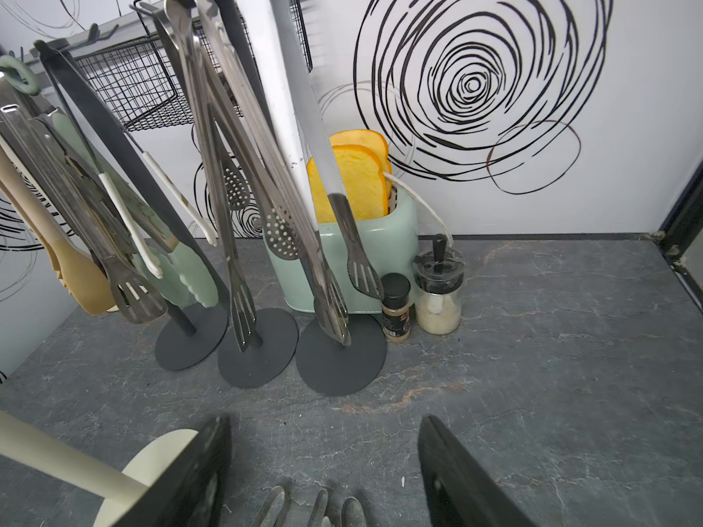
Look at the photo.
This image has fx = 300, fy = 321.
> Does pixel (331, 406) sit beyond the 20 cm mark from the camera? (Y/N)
Y.
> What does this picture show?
A dark grey countertop with tongs and other utensils hanging from stands, a mint green toaster holding bread-like slices, and two small jars in front of a white wall with black swirls.
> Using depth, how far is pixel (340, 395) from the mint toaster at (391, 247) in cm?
19.9
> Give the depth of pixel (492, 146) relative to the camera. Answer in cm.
49.5
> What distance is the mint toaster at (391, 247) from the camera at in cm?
39.0
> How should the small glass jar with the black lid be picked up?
Grip it gently around its glass body and keep it upright so the contents don't spill.
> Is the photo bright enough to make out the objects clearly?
Yes, it is well lit
